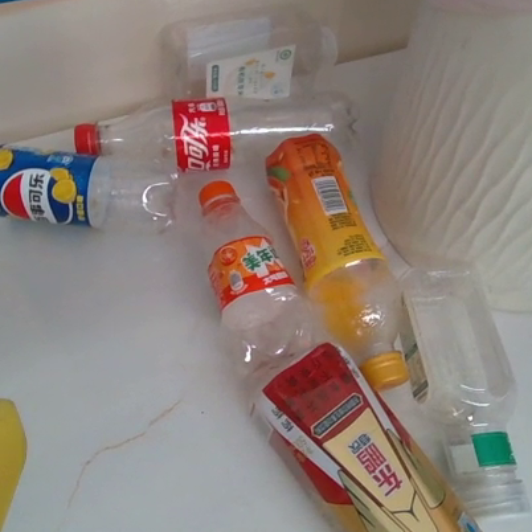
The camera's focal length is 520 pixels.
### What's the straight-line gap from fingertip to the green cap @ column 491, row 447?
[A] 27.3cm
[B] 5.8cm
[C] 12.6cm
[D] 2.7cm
A

